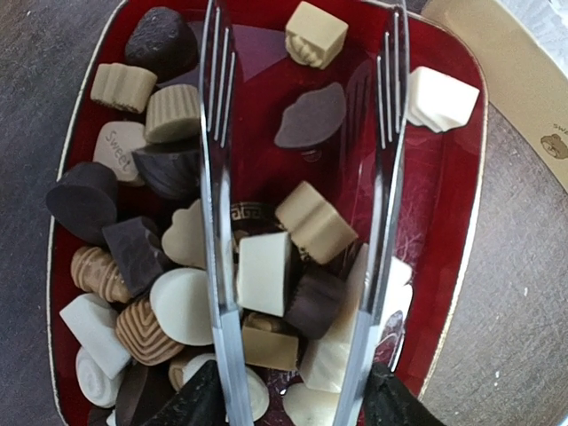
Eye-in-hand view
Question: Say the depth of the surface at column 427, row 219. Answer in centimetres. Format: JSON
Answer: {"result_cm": 12.1}

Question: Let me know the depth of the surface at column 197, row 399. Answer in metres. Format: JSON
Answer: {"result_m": 0.068}

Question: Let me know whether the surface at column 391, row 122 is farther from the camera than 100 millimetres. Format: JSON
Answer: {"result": false}

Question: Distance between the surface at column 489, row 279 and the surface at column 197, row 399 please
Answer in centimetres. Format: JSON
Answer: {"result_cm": 13.9}

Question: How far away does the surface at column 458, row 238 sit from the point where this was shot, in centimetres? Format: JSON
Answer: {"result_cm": 10.7}

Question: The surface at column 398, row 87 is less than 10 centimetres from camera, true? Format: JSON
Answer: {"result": true}

